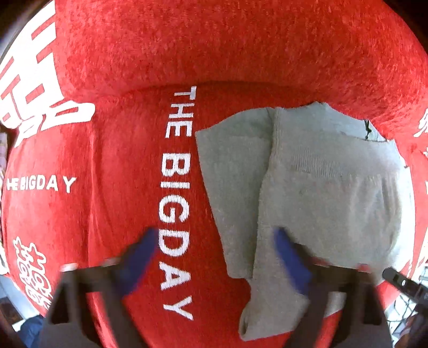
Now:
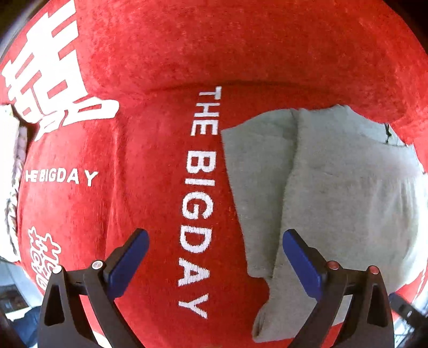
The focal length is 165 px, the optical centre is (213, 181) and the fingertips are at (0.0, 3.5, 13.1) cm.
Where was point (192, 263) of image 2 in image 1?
[172, 267]
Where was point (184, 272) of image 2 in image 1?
[165, 275]
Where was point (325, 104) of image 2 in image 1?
[303, 102]
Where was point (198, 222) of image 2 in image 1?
[176, 225]
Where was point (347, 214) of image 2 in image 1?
[327, 213]
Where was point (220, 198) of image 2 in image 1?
[195, 201]
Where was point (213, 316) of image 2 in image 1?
[198, 318]
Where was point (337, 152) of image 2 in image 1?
[315, 151]
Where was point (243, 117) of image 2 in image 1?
[218, 117]
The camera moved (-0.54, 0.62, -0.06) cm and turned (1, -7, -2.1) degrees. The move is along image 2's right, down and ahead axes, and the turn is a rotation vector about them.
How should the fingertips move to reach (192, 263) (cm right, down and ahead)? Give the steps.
Same point in image 1: (172, 267)
Lens distortion: too large to triangulate
Depth ≈ 16.7 cm
Right of the camera ≈ -2.4 cm
Down from the camera ≈ 9.2 cm
From the fingertips = (right, down, depth) - fingertips = (-2.4, 9.2, 16.7) - (0.0, 3.5, 13.1) = (-2.4, 5.7, 3.6) cm
Would the fingertips close on that exact spot? no
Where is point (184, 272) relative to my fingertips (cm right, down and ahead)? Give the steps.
Same point in image 1: (165, 275)
Lens distortion: too large to triangulate
Depth ≈ 16.5 cm
Right of the camera ≈ -3.4 cm
Down from the camera ≈ 10.2 cm
From the fingertips = (right, down, depth) - fingertips = (-3.4, 10.2, 16.5) - (0.0, 3.5, 13.1) = (-3.4, 6.7, 3.4) cm
Would the fingertips close on that exact spot? no
